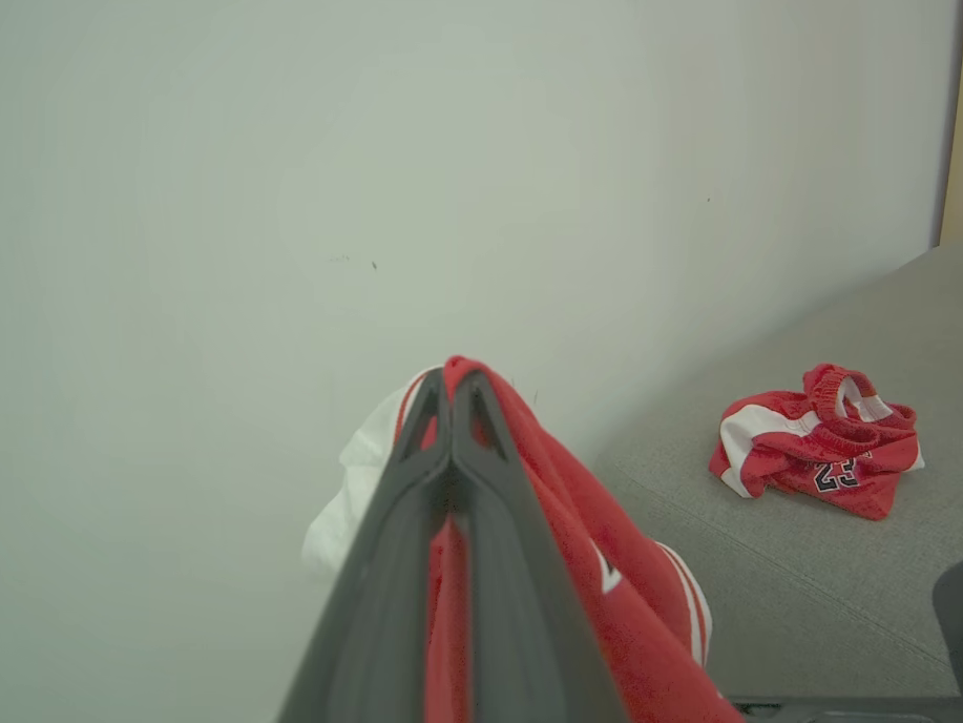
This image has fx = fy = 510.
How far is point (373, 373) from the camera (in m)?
0.594
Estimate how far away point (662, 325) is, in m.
0.819
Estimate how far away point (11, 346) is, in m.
0.420
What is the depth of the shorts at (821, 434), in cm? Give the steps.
Physical size ≈ 12.8 cm
Opposite edges: (811, 495), (834, 365)
Size in pixels = √((834 − 811)² + (495 − 365)²) = 132 px
Distance = focal length × physical size ÷ size in pixels = 510 × 12.8 ÷ 132 = 49.5 cm
